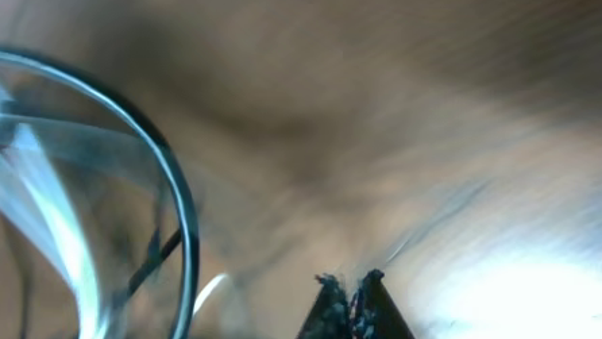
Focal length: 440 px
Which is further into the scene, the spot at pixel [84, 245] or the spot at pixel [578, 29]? spot at pixel [84, 245]
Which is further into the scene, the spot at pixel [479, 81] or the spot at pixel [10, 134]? spot at pixel [10, 134]
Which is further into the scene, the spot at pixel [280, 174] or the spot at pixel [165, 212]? spot at pixel [165, 212]
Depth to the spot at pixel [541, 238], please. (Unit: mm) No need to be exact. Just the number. 176
